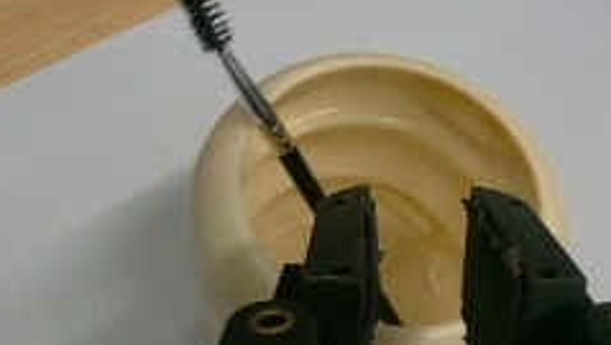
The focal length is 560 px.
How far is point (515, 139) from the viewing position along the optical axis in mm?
151

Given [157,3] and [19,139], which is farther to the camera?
[157,3]

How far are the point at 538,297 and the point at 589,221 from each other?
8.34 inches

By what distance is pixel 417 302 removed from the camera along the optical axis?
0.21 meters

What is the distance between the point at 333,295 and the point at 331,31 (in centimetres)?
24.7

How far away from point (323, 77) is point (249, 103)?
24 millimetres

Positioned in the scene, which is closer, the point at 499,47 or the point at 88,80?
the point at 88,80

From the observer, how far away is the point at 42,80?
271 mm

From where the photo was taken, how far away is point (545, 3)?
33.7cm

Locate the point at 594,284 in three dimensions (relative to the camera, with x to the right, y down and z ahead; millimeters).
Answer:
(132, 51, 237)

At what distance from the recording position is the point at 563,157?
0.902ft

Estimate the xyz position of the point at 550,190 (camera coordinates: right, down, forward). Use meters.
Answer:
(0.067, 0.005, 0.145)

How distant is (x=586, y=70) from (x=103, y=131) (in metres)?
0.26

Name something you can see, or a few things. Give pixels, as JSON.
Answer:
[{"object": "brush", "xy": [249, 85]}, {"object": "cup", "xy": [377, 228]}]

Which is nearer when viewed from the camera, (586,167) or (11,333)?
(11,333)

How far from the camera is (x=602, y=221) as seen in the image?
0.26m

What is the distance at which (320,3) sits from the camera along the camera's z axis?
1.038ft

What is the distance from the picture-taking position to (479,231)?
9.2 centimetres
